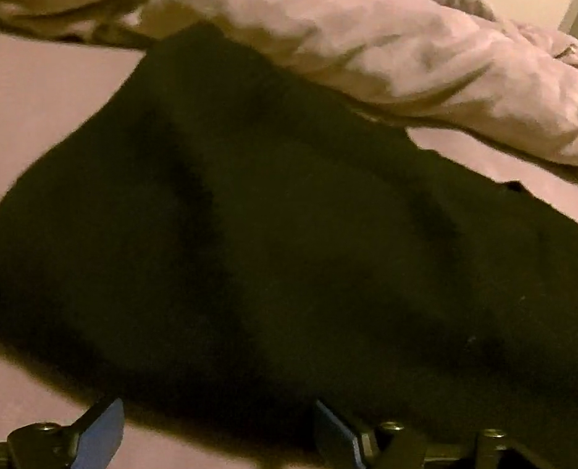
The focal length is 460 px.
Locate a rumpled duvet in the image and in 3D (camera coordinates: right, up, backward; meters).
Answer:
[338, 21], at (0.059, 0.225, -0.453)

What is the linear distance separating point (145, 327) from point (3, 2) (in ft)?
1.44

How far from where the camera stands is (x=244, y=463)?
167mm

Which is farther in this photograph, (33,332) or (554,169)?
(554,169)

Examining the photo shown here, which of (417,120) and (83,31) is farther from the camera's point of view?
(417,120)

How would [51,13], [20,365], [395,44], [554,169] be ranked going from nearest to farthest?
[20,365]
[51,13]
[395,44]
[554,169]

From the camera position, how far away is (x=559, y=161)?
0.57 metres

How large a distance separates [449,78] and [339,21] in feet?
0.46

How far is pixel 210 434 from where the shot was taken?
17.2cm

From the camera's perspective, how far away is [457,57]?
0.49m

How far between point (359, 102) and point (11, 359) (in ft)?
1.45

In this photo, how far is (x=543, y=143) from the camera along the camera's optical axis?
543mm

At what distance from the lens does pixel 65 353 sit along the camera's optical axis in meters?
0.16

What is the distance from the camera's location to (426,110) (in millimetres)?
507

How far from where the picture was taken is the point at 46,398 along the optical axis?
15.6 centimetres

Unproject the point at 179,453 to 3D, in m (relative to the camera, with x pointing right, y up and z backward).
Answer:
(-0.041, -0.085, -0.161)

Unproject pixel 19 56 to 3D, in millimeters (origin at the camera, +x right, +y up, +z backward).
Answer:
(-248, 182, -367)

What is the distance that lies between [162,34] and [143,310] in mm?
365

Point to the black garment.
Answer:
(307, 256)
